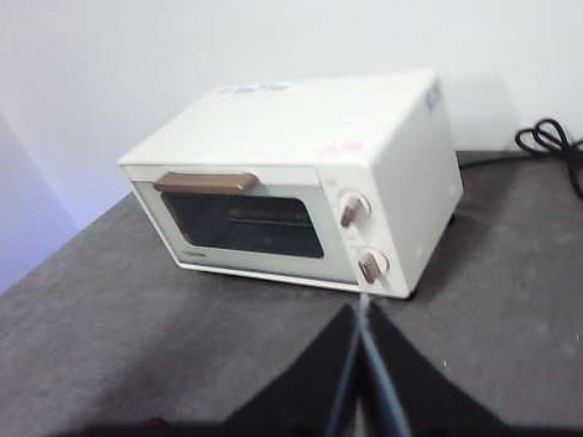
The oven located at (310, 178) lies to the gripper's left.
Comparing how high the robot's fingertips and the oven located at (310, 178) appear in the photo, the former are lower.
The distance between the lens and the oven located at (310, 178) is 56.5 centimetres.
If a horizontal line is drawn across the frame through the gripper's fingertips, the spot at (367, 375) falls below it.
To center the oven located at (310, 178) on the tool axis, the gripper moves 5.2 centimetres left and 10.4 centimetres down.
